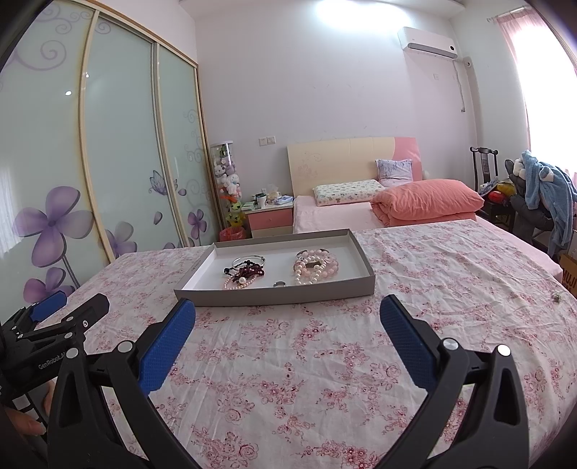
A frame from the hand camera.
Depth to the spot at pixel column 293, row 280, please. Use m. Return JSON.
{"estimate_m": 0.38}
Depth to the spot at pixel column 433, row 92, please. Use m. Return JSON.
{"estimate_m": 1.86}
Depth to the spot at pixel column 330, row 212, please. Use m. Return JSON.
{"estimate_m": 1.72}
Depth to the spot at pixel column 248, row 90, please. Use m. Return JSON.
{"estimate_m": 2.03}
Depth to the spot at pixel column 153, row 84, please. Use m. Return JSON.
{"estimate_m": 1.23}
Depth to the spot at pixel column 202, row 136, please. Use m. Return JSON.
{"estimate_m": 2.16}
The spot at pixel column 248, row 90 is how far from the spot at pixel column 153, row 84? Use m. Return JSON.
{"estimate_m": 1.10}
